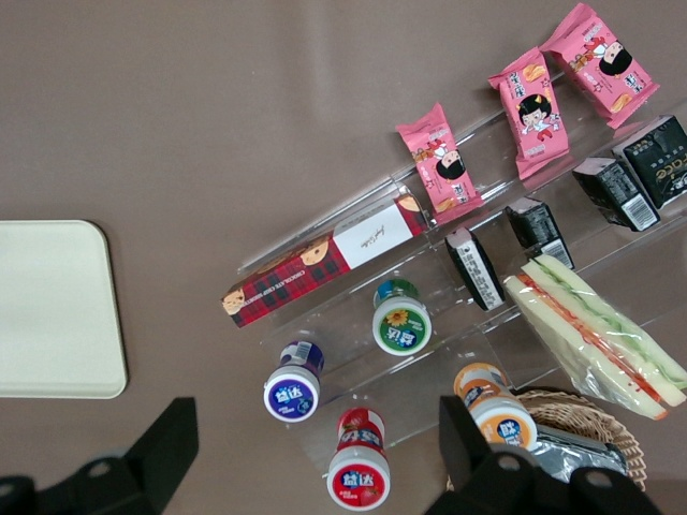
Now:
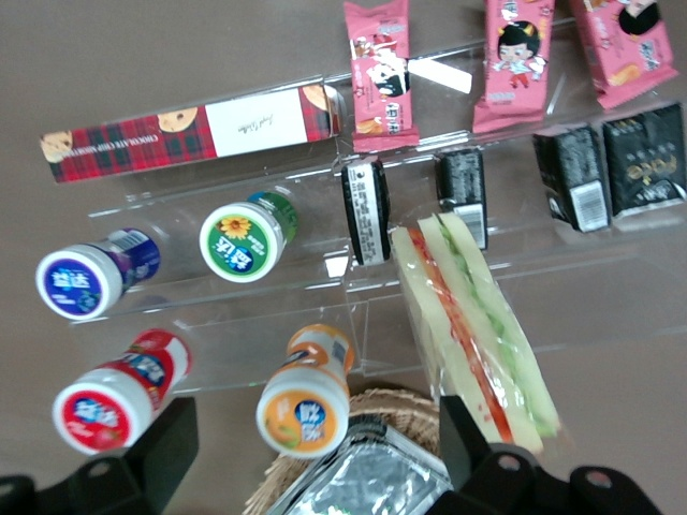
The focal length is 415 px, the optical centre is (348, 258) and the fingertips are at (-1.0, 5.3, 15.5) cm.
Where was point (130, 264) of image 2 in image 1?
[315, 368]
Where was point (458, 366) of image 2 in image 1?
[600, 360]
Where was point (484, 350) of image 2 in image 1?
[613, 344]
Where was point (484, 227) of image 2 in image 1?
[567, 253]
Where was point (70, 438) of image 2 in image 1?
[342, 503]
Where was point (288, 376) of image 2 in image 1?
[482, 408]
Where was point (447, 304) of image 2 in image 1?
[570, 320]
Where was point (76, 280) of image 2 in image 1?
[293, 393]
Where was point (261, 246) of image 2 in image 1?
[419, 324]
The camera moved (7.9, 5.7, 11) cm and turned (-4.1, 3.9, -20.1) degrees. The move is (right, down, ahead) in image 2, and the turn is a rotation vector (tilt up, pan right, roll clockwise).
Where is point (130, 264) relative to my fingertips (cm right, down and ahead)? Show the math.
Same point in image 1: (315, 368)
Lens distortion: small
With the camera's turn undone = (315, 368) rotated by (4.1, -3.9, 20.1) degrees = (257, 316)
Disparity in x = 257 - 130 = 127 px
Pixels from centre = 257 - 348 = -91 px
Depth = (focal length * move right - pixels from centre * move ahead) / disparity = (415 * 7.9 - (-91) * 11) / 127 = (3278.5 - (-1001)) / 127 = 4279.5 / 127 = 33.7 cm
Right of the camera = (x - centre x) * depth / focal length = (130 - 348) * 33.7 / 415 = -17.7 cm
Down from the camera = (y - centre y) * depth / focal length = (264 - 258) * 33.7 / 415 = 0.5 cm
Offset = (right, down, depth) - fingertips = (-17.7, 0.5, 33.7) - (-1.0, 5.3, 15.5) = (-16.7, -4.8, 18.2) cm
Would closing now pinch that exact spot? no
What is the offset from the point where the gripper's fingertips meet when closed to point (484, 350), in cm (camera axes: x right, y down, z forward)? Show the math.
Same point in image 1: (613, 344)
Lens distortion: too large to triangulate
Estimated depth: about 23.3 cm
Right of the camera = (x - centre x) * depth / focal length = (484 - 348) * 23.3 / 415 = 7.6 cm
Down from the camera = (y - centre y) * depth / focal length = (350 - 258) * 23.3 / 415 = 5.2 cm
Offset = (right, down, depth) - fingertips = (7.6, 5.2, 23.3) - (-1.0, 5.3, 15.5) = (8.6, -0.1, 7.8) cm
Would closing now pinch that exact spot? no
